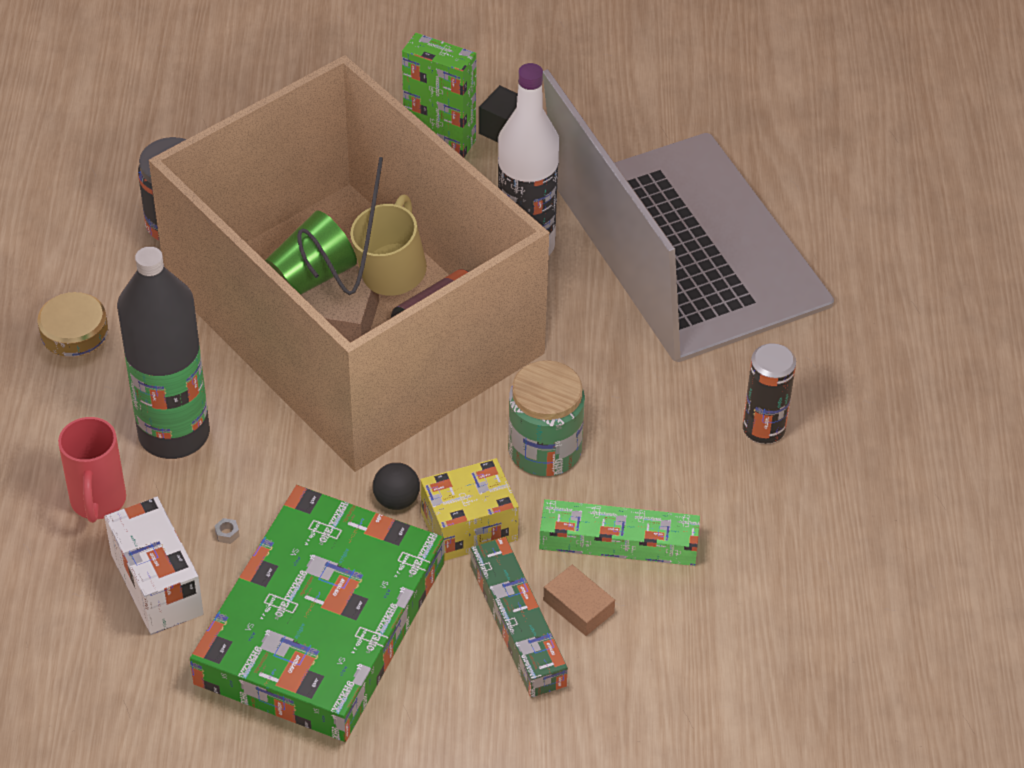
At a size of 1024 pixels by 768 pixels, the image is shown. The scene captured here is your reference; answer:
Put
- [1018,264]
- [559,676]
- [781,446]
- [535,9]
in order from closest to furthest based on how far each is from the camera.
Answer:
[559,676], [781,446], [1018,264], [535,9]

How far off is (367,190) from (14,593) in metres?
0.744

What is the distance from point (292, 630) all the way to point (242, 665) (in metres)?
0.071

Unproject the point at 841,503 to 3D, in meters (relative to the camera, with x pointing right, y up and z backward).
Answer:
(0.395, -0.143, -2.942)

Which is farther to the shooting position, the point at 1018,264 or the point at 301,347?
the point at 1018,264

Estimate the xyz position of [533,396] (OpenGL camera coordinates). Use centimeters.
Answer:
(2.5, -1.5, -288.5)

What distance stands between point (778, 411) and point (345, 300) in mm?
554

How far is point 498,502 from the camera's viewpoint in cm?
285.1

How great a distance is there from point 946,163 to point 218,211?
3.225 ft

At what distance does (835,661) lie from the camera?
279.6 cm

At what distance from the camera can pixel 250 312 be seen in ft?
9.754

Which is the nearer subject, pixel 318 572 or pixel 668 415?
pixel 318 572

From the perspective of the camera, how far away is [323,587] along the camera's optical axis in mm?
2785

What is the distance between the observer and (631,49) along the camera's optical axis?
3456 millimetres

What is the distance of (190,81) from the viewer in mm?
3401

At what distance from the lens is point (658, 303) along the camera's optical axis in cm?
303.8

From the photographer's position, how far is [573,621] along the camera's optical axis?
2815mm
